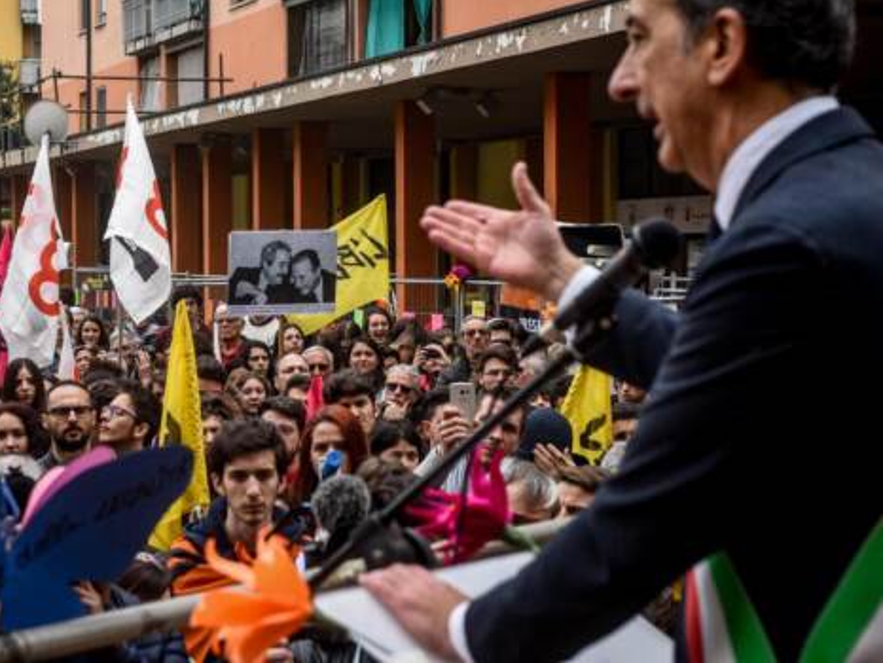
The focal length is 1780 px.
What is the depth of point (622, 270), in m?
2.60
